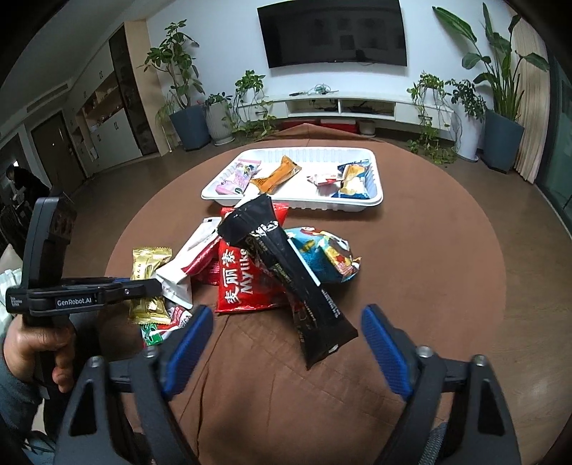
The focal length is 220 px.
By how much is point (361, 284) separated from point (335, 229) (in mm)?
87

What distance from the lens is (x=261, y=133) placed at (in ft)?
6.503

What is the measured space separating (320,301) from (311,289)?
1.2 centimetres

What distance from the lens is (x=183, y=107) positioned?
2021mm

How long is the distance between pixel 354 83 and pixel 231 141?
57.08 inches

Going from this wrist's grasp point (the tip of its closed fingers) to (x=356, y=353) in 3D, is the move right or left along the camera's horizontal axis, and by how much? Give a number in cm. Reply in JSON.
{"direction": "right", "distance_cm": 5.7}

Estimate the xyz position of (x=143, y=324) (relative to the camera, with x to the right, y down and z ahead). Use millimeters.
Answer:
(-151, 81, 186)

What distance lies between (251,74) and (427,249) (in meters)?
2.365

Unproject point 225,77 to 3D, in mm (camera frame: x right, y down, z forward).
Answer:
(-680, -1873, 1815)

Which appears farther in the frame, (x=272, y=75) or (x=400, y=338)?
(x=272, y=75)

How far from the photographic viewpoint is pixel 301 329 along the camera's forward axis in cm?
16.1

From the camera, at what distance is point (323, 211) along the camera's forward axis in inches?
11.86

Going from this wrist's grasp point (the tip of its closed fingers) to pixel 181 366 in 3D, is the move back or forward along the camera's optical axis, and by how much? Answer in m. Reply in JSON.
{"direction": "back", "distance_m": 0.061}

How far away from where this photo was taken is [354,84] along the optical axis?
5.269 feet

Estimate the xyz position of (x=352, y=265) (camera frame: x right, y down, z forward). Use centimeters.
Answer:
(5.5, 1.5, 17.8)

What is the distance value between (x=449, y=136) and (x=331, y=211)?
1.979 m

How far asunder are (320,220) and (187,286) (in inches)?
7.21

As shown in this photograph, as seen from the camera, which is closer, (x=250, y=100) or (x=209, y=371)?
(x=209, y=371)

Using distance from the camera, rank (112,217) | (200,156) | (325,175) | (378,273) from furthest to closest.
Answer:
(200,156)
(112,217)
(325,175)
(378,273)

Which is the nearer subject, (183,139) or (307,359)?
(307,359)

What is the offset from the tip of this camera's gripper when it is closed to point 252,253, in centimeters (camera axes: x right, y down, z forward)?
(-2.5, -3.2, 2.5)

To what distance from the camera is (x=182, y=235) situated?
0.313m

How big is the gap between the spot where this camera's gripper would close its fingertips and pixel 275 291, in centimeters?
7.5

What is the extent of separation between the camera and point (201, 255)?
8.63 inches

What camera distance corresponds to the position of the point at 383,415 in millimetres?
119

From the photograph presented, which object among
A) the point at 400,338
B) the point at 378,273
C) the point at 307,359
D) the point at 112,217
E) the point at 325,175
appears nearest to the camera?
the point at 400,338

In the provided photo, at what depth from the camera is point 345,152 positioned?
0.392 metres
